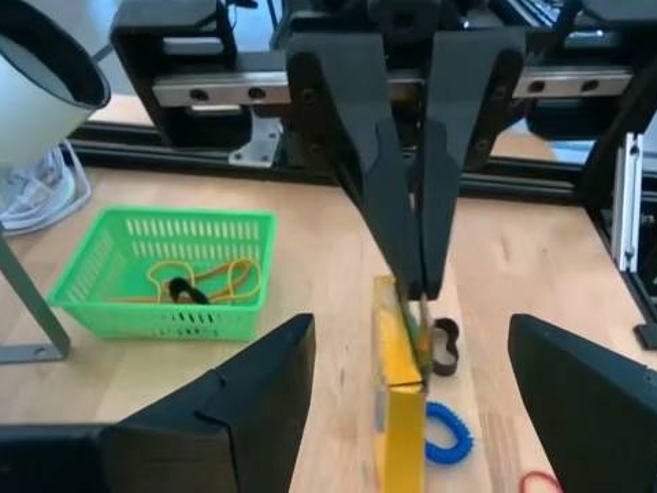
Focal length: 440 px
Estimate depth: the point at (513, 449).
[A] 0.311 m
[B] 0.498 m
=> [A] 0.311 m
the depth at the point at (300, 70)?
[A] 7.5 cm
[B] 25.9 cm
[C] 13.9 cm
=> [C] 13.9 cm
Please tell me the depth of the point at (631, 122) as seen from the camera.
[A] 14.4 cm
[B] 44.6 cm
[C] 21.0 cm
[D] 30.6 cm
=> [B] 44.6 cm
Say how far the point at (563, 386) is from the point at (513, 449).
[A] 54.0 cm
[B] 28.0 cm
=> [B] 28.0 cm
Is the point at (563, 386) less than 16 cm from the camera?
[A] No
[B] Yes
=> [B] Yes
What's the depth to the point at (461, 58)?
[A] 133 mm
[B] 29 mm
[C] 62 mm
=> [A] 133 mm
